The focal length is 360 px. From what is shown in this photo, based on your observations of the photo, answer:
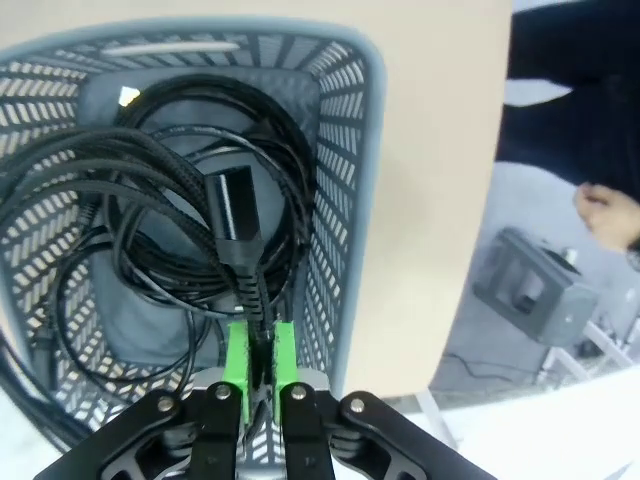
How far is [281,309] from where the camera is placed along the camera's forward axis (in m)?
0.308

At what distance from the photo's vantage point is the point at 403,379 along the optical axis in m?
0.396

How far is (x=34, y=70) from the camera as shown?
0.156 meters

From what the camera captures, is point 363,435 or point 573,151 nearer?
point 363,435

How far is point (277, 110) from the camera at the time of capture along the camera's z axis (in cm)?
25.4

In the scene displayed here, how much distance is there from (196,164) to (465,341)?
1.510m

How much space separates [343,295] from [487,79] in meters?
0.238

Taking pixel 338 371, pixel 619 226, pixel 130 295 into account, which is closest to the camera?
pixel 338 371

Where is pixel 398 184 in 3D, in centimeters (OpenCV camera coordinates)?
(6.8, -5.6, 30.7)

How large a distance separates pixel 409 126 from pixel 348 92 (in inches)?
4.56

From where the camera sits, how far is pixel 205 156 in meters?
0.260

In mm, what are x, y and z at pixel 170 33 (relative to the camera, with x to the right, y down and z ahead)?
(-68, -98, 135)

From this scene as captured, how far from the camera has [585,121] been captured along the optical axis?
1.513 ft

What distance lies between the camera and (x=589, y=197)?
414 mm

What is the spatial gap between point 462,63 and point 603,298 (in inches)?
79.66

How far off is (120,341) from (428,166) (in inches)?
13.36

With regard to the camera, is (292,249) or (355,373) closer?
(292,249)

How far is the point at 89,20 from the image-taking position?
0.210 m

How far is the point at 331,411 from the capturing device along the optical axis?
98 millimetres

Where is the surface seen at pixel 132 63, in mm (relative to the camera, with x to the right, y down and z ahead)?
(-129, -128, 206)

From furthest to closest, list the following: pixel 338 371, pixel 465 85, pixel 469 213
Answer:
pixel 469 213 > pixel 465 85 > pixel 338 371

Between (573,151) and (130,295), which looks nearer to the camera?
(130,295)

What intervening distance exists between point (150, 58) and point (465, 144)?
26.4cm
